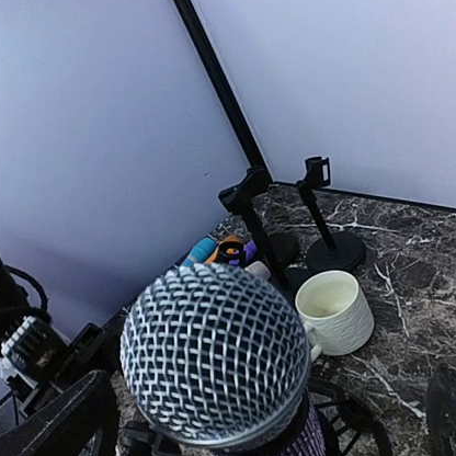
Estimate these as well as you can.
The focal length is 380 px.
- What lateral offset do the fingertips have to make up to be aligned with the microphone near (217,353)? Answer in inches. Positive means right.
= -0.5
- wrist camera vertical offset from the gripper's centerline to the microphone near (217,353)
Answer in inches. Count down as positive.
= -0.9
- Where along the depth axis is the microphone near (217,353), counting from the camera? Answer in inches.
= 3.1
